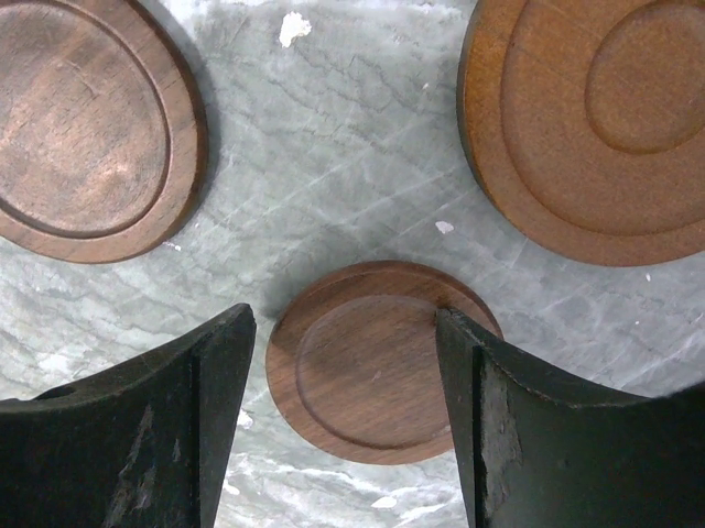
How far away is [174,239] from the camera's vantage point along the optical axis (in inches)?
5.90

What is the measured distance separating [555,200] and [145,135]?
12.7 centimetres

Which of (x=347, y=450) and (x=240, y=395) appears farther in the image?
(x=347, y=450)

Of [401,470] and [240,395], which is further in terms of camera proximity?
[401,470]

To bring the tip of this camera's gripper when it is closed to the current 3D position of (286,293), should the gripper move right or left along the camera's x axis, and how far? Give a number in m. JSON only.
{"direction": "left", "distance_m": 0.024}

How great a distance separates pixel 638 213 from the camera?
0.133m

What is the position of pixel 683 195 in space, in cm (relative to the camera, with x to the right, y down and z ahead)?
(9.9, -2.0, 13.1)

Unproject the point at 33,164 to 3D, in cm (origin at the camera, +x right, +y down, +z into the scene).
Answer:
(-10.3, -3.0, 13.5)

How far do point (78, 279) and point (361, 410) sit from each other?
0.380 feet

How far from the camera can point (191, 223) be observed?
14.8cm

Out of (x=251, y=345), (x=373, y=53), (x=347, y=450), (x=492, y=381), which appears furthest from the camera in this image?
(x=347, y=450)

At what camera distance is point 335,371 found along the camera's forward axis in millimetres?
160

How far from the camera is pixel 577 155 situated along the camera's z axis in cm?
12.8

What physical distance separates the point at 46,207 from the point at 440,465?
7.09 inches

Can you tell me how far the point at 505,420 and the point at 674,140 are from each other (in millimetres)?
105

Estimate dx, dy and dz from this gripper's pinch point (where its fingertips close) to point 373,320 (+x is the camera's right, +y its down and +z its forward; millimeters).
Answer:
(8, 4, 2)

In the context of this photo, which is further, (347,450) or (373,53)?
(347,450)

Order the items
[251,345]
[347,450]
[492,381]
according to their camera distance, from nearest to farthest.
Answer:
[492,381] → [251,345] → [347,450]

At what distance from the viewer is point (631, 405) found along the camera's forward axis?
42mm

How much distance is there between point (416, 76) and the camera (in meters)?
0.128

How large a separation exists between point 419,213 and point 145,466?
0.103m

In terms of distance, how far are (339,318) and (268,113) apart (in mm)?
71

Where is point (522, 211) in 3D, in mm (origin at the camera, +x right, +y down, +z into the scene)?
(49, -15, 132)

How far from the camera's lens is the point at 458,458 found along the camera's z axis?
0.117 metres

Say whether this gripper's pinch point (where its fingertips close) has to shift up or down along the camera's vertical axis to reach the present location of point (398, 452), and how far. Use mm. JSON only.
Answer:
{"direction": "down", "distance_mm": 61}

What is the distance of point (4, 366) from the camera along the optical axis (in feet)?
0.566

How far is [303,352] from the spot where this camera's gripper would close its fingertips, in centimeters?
2.5
